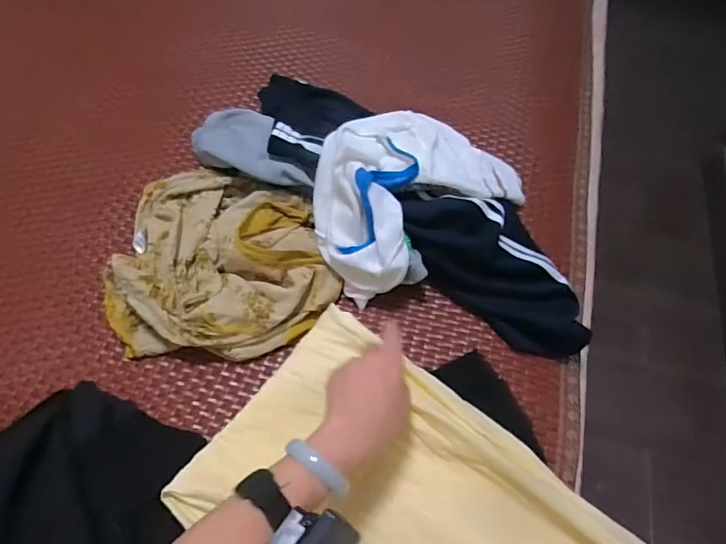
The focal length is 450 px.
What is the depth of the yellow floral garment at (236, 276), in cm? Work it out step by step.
Edge pixels: (103, 282), (341, 282)
True size ≈ 31.4 cm
Size in pixels = 341 - 103 = 238 px
Distance from the camera = focal length × true size / size in pixels = 450 × 31.4 / 238 = 59.4 cm
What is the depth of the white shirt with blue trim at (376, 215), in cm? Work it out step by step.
Edge pixels: (344, 293), (512, 167)
True size ≈ 29.2 cm
Size in pixels = √((512 - 344)² + (293 - 167)²) = 210 px
Distance from the camera = focal length × true size / size in pixels = 450 × 29.2 / 210 = 62.6 cm
